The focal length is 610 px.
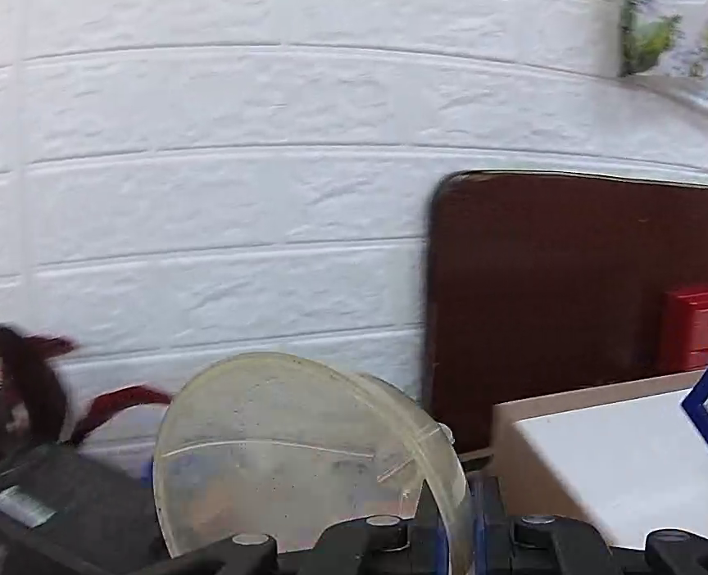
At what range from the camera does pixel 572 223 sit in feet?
1.58

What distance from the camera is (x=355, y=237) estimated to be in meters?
0.46

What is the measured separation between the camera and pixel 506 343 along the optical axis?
500 mm

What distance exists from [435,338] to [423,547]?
0.39 m

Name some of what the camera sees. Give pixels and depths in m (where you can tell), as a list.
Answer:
- brown board (607, 279): 0.505 m
- black box (48, 533): 0.236 m
- cloudy clear plastic bowl (294, 455)
- white-lined cardboard container (615, 468)

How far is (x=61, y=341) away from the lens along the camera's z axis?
421 millimetres

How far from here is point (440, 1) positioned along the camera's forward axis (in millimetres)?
418

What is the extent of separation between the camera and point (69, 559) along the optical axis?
22.7 cm

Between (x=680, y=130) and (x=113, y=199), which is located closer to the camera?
(x=113, y=199)

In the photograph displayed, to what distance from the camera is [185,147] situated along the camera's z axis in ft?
1.34

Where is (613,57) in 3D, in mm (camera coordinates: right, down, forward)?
(208, -201, 461)

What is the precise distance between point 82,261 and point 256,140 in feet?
0.49

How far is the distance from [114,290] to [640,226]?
434mm

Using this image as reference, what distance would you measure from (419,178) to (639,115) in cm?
21.2

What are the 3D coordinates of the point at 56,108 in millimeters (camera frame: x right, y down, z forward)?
(-207, -126, 374)

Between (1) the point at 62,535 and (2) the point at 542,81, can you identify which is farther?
(2) the point at 542,81

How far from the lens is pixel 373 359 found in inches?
19.29
